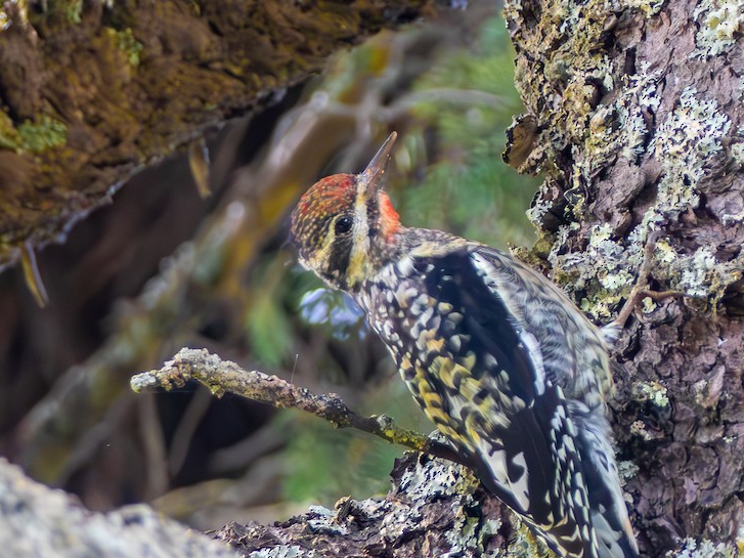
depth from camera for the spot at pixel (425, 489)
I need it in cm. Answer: 53.5 cm
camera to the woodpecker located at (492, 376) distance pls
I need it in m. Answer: 0.568 m
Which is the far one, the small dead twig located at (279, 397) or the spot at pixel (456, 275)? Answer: the spot at pixel (456, 275)
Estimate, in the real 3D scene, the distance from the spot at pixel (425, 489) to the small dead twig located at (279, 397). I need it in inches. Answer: 3.0 in
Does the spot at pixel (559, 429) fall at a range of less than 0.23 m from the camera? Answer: no
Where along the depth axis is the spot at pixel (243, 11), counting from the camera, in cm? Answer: 49.0 cm
